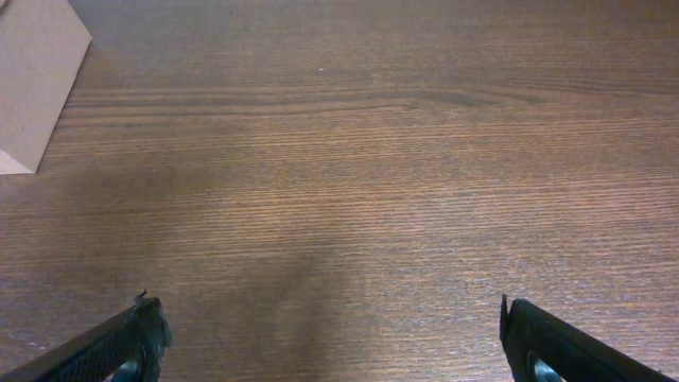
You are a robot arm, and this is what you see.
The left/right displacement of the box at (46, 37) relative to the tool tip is 20 cm to the left.
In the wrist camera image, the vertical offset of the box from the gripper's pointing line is 7 cm up.
